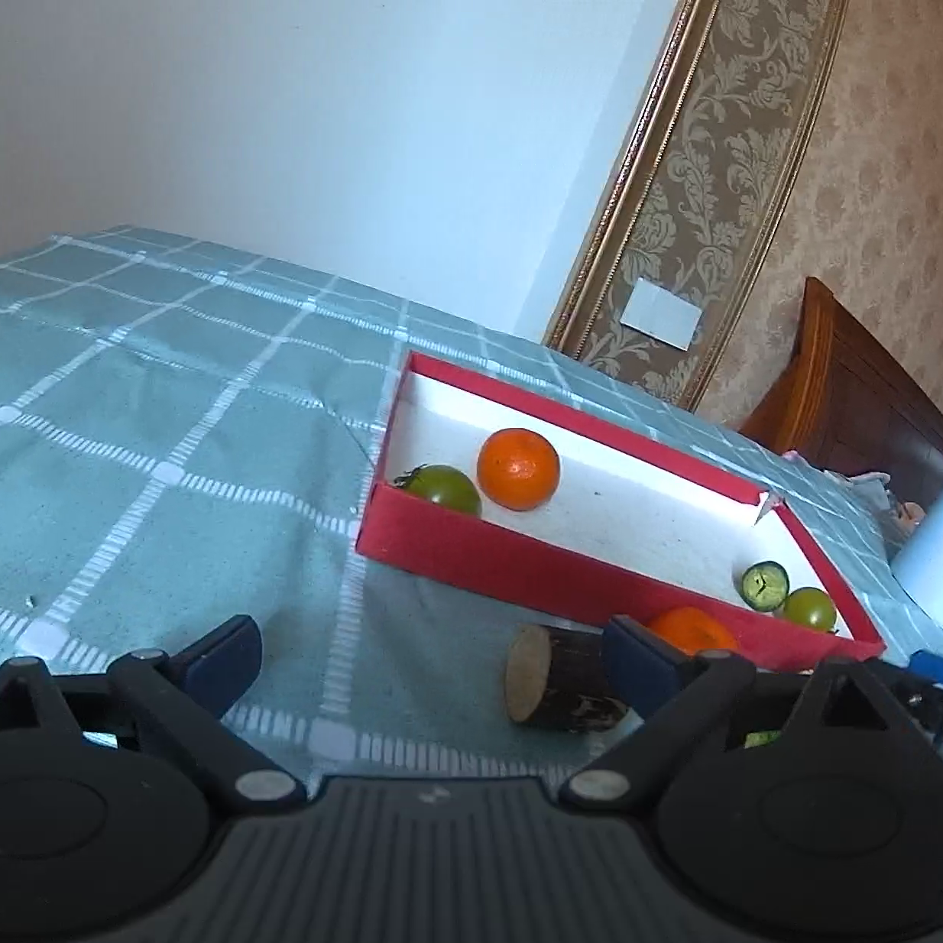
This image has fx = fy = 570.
For the soft green checked cloth at (x=98, y=446) to end up at the orange at (x=518, y=464), does it shift right or left? Answer: Right
Measured against the soft green checked cloth at (x=98, y=446), does the green tomato at (x=442, y=484) sit left or right in the frame? Answer: Right
Hey, quick question: would the orange at (x=518, y=464) be too wide for the gripper if the fingers open to 3 in? Return a boolean. Answer: False
